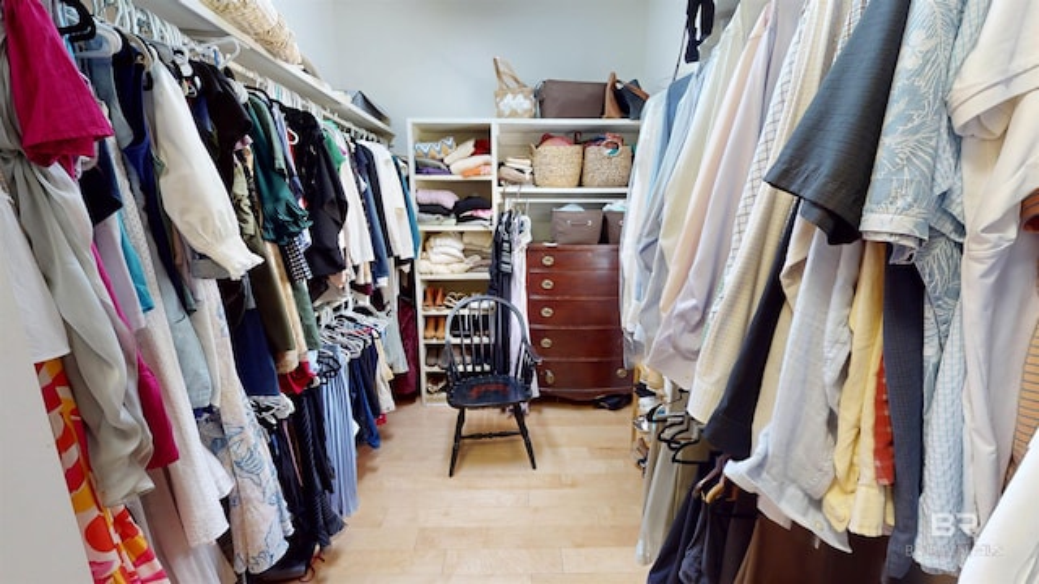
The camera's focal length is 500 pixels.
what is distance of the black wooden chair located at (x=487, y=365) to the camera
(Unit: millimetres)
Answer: about 3170 mm
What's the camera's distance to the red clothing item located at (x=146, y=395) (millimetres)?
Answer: about 1246 mm
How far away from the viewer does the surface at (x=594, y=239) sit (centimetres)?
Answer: about 311.6 cm
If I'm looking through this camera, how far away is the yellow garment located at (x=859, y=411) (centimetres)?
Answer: about 106.7 cm
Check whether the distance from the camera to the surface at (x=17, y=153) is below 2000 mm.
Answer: yes
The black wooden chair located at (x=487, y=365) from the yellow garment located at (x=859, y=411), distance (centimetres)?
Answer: about 230.5 cm
